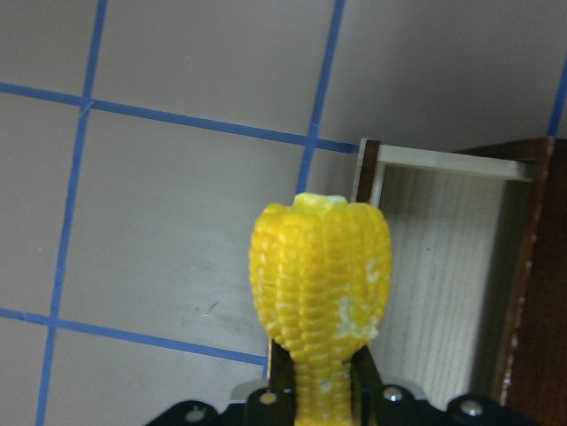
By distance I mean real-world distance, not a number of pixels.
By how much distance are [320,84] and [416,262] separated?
210 millimetres

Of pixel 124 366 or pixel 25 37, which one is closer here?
pixel 25 37

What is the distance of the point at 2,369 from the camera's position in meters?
0.480

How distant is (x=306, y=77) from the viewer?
425mm

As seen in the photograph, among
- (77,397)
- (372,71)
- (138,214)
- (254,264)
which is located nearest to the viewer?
(254,264)

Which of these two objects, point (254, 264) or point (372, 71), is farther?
point (372, 71)

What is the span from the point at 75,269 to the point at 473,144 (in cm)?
45.0

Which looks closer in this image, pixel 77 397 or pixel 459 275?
pixel 459 275

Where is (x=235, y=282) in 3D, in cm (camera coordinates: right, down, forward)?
(-6.1, 7.8, 45.8)

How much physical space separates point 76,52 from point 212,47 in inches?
5.59

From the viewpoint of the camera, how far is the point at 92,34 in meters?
0.425

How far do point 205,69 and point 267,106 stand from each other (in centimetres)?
7.4

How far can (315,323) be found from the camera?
13.2 centimetres

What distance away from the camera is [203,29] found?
422mm

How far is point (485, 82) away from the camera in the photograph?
420 mm

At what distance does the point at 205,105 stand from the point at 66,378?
35.2cm

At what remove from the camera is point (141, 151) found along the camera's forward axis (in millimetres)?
441

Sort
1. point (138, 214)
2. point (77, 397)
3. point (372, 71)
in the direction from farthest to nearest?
point (77, 397) > point (138, 214) > point (372, 71)

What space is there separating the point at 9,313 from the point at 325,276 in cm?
48.4

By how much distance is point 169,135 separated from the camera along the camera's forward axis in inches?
17.26

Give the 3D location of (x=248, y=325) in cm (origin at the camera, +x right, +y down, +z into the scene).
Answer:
(-4.7, 12.7, 46.4)

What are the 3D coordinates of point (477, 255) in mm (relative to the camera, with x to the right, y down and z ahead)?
(190, 44, 420)

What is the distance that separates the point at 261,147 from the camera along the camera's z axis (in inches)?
17.23
